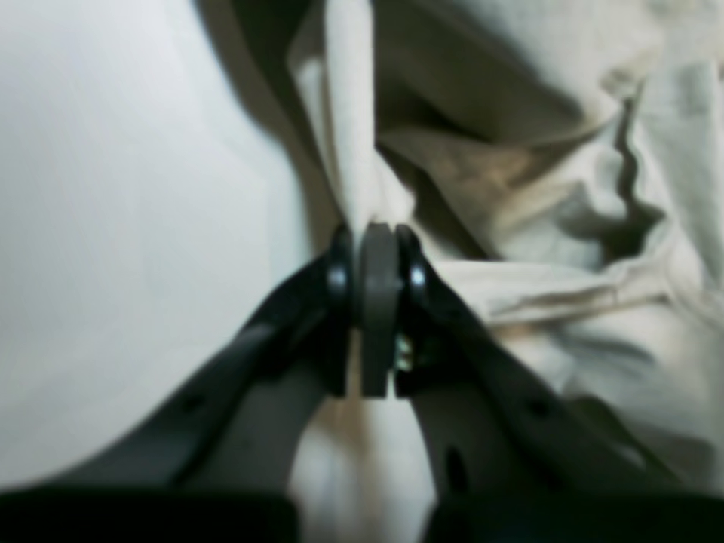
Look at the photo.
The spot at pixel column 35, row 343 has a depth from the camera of 12 cm.
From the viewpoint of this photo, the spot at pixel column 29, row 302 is 11 cm away.
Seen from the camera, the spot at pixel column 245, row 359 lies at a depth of 7 cm.
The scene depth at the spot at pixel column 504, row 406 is 6 cm.
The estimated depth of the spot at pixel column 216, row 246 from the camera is 13 cm.
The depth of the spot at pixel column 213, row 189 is 13 cm.
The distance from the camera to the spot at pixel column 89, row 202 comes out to 12 cm.
